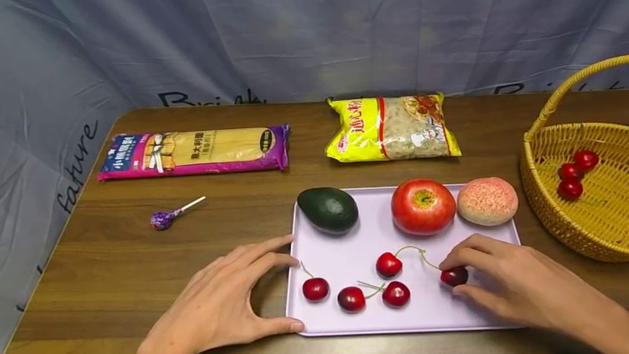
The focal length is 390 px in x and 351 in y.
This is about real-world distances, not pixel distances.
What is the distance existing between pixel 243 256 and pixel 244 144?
0.22m

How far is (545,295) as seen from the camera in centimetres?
34.3

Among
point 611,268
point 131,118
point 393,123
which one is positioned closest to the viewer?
point 611,268

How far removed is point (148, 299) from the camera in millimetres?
535

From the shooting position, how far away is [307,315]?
489mm

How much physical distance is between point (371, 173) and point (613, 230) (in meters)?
0.35

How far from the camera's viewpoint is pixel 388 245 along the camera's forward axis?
0.53 meters

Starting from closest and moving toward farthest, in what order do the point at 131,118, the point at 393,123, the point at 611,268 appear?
the point at 611,268, the point at 393,123, the point at 131,118

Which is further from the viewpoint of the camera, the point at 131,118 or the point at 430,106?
the point at 131,118

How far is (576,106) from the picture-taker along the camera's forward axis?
69.2cm

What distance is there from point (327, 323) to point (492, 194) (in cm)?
26.9

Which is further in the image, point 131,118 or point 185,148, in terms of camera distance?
point 131,118

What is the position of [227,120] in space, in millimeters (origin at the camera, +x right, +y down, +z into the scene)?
(-147, -108, 695)

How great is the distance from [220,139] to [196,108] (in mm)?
137

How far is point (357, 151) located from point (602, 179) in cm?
36.3

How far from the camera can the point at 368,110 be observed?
2.014ft

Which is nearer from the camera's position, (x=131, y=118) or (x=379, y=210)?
(x=379, y=210)

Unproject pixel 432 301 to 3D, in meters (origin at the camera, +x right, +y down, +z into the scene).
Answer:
(0.146, 0.172, 0.478)

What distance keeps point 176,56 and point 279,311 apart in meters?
0.45

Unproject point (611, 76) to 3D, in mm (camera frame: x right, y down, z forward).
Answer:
(513, -192, 612)

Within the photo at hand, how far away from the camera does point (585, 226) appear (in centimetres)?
49.8

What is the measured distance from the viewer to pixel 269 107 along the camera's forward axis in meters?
0.71

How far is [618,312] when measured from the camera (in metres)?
0.33
